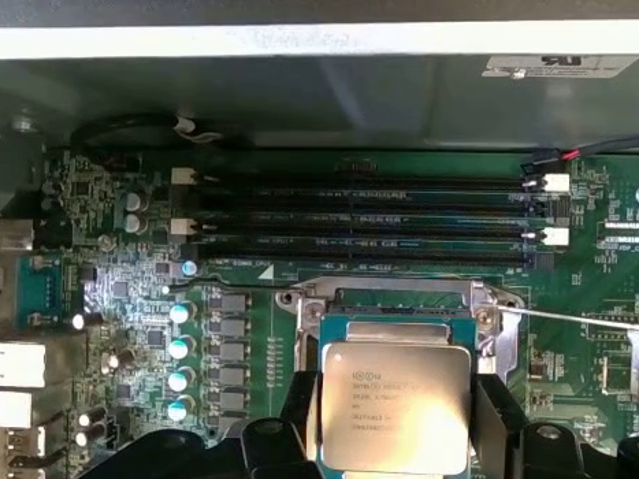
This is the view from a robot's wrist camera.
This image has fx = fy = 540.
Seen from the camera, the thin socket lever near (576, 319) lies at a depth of 184mm.
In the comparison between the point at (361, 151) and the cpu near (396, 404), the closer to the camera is the cpu near (396, 404).
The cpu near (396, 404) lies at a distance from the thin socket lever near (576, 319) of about 84mm.
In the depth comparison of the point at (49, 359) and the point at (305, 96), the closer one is the point at (305, 96).
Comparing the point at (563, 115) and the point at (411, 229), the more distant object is the point at (411, 229).
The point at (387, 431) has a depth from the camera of 142mm.
